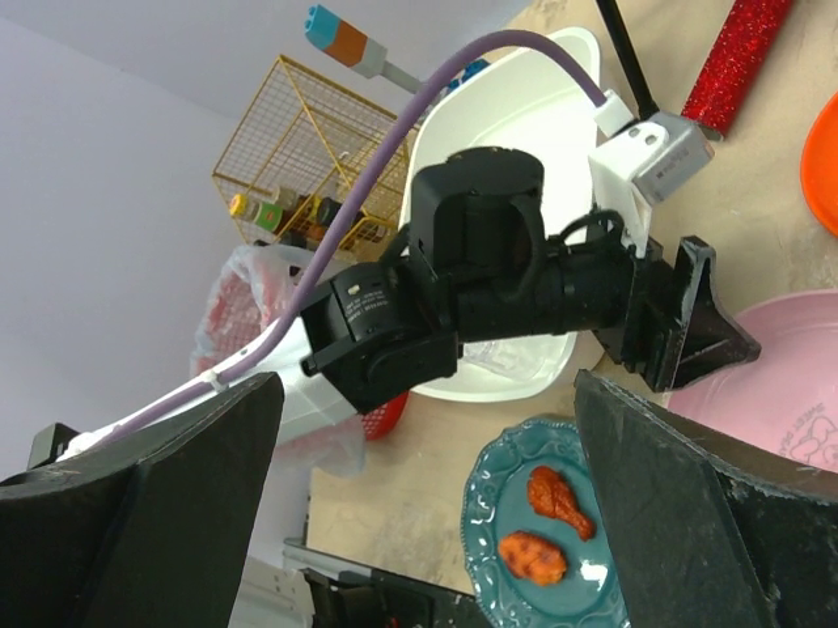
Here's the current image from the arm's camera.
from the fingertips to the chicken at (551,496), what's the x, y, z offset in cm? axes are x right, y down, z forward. (10.7, 13.3, 29.4)
